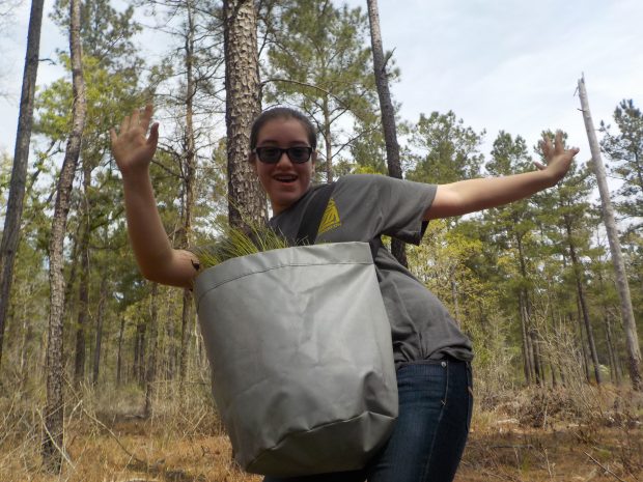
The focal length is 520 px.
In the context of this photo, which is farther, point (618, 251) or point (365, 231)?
point (618, 251)

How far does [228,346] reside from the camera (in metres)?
0.99

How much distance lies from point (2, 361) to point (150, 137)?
9.66 meters

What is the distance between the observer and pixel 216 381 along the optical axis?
104 centimetres

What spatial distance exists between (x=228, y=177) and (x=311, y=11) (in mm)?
6840

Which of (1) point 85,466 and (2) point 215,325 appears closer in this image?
(2) point 215,325

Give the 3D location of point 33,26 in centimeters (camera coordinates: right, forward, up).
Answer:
(-456, 831, 340)

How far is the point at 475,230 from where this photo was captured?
24234 mm

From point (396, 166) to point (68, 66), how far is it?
8887 millimetres

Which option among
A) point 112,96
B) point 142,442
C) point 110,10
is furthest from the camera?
point 110,10

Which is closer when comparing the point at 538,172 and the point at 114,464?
the point at 538,172

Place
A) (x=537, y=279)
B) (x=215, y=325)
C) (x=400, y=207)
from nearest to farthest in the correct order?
(x=215, y=325)
(x=400, y=207)
(x=537, y=279)

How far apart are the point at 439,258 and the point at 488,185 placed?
17.7m

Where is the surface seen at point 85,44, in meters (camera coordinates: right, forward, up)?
(-6.31, 14.02, 5.27)

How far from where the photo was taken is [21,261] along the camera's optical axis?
15070mm

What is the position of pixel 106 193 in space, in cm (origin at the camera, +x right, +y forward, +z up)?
(-551, 1343, 122)

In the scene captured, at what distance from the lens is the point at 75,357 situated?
47.5 feet

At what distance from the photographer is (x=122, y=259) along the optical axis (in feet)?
51.8

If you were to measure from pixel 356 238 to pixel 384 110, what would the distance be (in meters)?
7.93

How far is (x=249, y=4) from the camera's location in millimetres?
4789

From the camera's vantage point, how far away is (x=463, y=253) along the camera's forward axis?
20625 millimetres

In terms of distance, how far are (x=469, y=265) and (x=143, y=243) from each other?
2643cm

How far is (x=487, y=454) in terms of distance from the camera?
567cm
